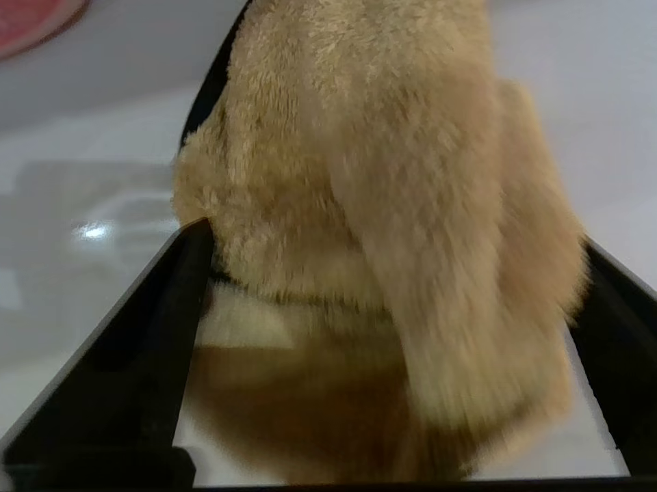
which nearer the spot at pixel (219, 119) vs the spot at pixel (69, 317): The spot at pixel (219, 119).
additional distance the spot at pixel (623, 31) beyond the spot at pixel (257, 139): 0.029 m.
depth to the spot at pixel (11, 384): 0.156 m.
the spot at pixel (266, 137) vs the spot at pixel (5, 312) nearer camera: The spot at pixel (266, 137).
